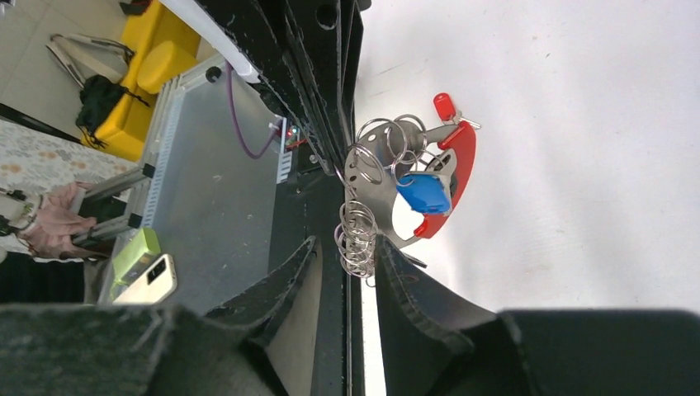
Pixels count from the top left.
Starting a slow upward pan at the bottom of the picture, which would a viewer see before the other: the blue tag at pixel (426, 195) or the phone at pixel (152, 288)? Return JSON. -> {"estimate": "the phone"}
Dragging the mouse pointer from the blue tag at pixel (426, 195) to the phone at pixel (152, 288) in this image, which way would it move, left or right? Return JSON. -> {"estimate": "left"}
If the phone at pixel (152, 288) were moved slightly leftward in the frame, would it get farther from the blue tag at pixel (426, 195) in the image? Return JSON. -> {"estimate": "yes"}
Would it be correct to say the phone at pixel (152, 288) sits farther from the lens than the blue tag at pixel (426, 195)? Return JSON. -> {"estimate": "yes"}
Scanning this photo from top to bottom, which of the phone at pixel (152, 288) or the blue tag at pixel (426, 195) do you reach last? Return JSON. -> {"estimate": "the phone"}
